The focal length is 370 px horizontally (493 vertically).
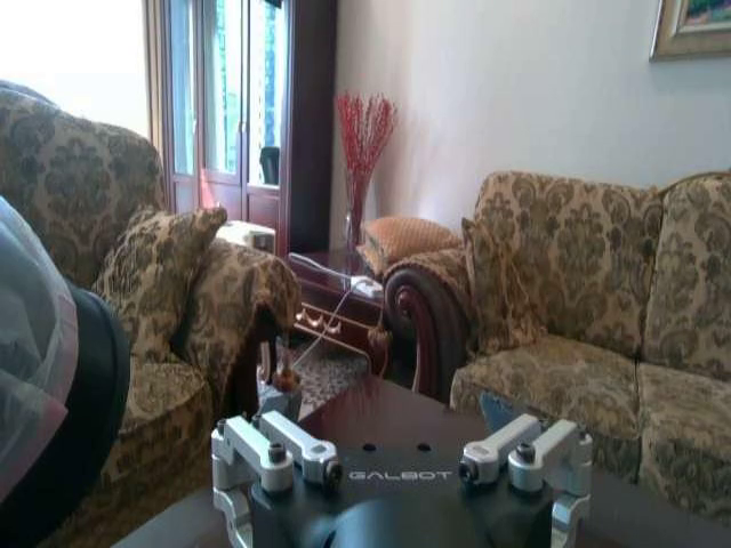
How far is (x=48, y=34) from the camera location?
2596 millimetres

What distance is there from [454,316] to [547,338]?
47.0 centimetres

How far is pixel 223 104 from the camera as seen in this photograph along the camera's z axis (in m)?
2.716

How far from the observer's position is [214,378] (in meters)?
1.067

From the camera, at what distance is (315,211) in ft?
8.468

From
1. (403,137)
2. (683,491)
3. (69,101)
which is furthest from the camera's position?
(69,101)

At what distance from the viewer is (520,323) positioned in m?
1.429

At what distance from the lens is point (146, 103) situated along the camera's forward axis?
3.122m

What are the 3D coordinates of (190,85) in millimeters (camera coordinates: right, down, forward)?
(-1407, -1152, 2909)

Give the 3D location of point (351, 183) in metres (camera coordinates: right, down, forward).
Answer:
(-0.111, -0.454, 2.319)

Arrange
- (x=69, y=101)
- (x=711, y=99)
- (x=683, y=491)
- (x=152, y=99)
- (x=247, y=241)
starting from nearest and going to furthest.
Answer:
(x=683, y=491) < (x=711, y=99) < (x=247, y=241) < (x=69, y=101) < (x=152, y=99)

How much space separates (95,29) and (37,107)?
2155 mm

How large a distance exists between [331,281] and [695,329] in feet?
4.708

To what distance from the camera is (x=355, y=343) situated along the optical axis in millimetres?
1610

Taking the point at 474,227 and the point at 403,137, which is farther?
the point at 403,137

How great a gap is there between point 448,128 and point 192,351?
1.678 m

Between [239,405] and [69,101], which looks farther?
[69,101]

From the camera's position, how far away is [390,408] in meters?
0.833

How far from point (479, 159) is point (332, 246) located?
113.5 centimetres

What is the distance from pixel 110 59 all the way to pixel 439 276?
303.6cm

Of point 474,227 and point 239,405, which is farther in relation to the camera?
point 474,227

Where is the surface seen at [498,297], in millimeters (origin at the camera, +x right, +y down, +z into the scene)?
(481, 48, 1378)

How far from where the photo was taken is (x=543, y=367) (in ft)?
3.997
